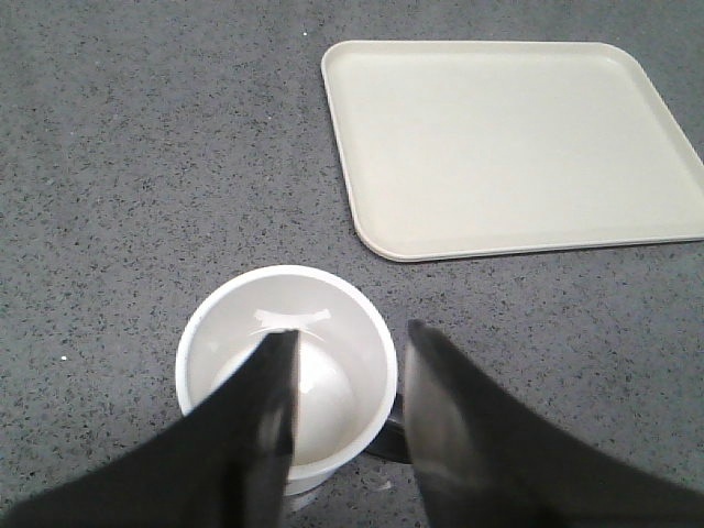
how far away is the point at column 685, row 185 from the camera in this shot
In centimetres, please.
45.6

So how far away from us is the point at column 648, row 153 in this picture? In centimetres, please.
46.8

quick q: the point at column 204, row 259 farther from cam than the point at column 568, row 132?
Nope

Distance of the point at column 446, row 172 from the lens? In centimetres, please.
42.0

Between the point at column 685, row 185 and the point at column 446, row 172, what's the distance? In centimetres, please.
20.8

